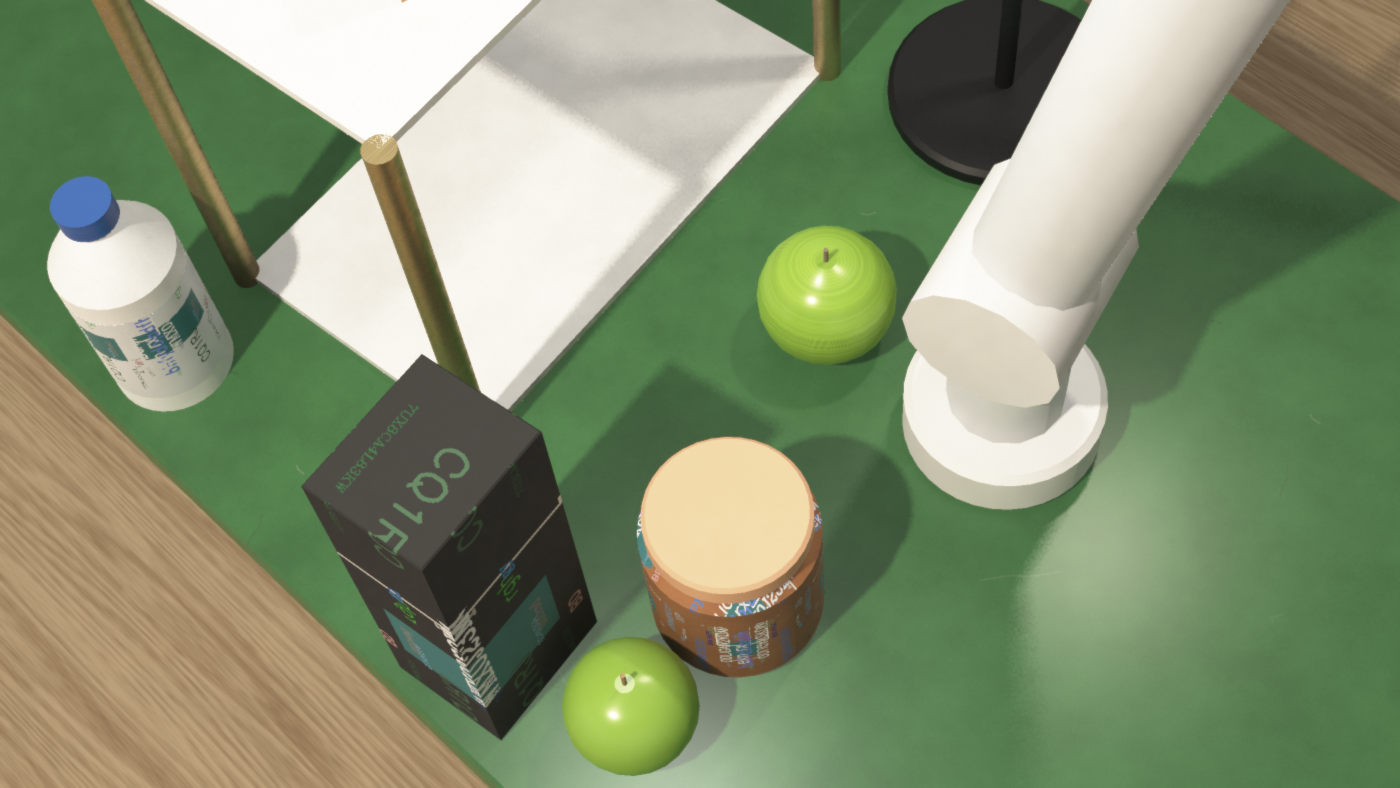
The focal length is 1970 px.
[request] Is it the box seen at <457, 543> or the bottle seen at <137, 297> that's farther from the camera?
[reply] The bottle
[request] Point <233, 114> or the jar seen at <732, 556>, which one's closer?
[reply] The jar seen at <732, 556>
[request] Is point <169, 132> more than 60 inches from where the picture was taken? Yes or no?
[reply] No
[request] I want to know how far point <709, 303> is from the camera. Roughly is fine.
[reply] 43 inches
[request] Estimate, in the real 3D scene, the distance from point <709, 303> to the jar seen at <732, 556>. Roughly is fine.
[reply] 9 inches
